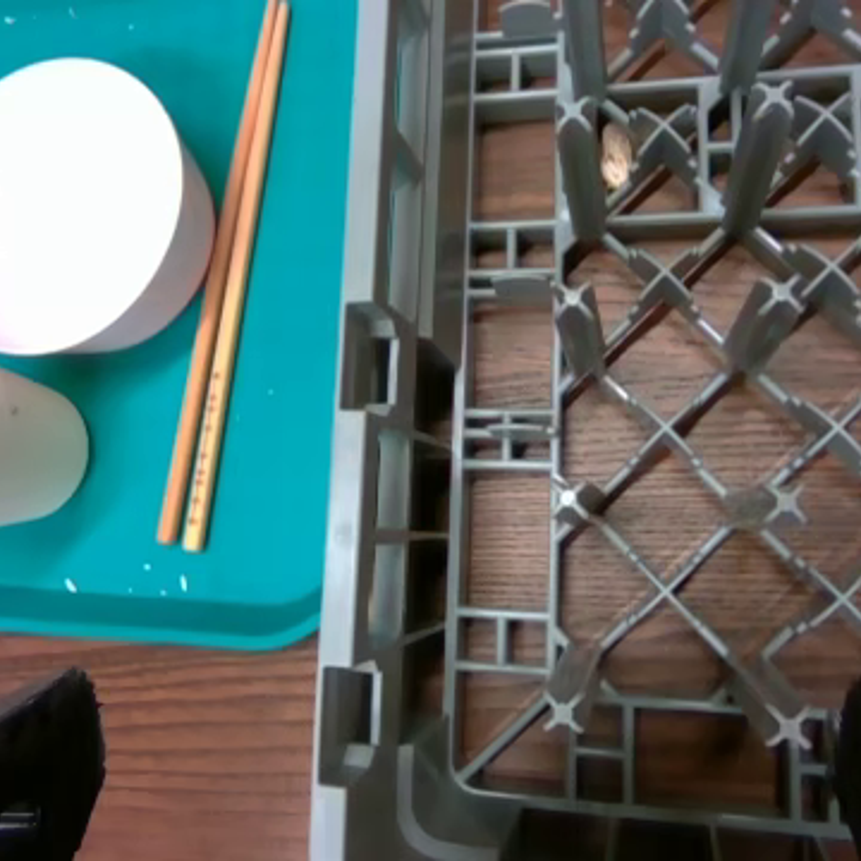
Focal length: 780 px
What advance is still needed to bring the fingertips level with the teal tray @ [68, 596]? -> 7.6 inches
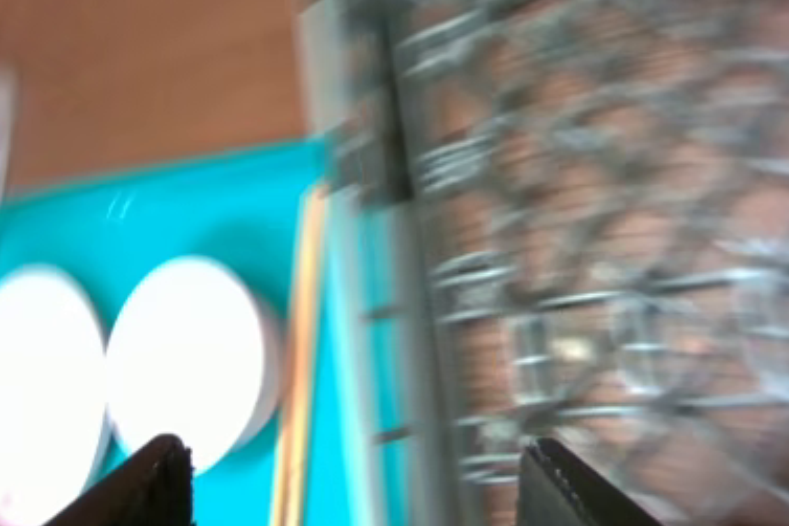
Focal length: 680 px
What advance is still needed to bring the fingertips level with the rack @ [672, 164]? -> 9.2 inches
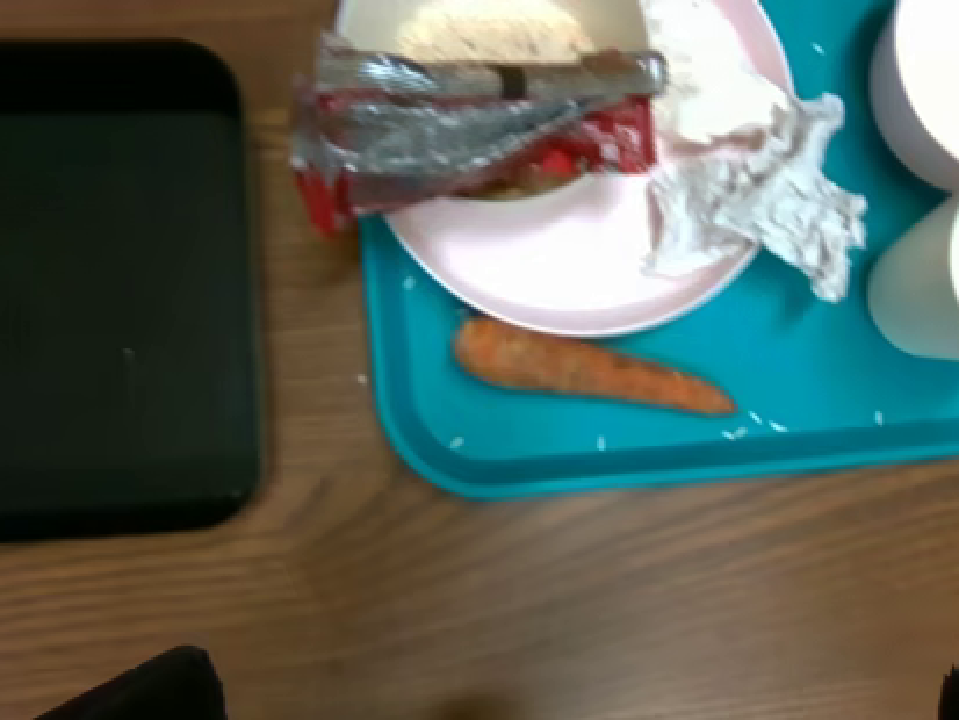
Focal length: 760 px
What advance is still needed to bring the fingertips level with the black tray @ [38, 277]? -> 9.1 inches
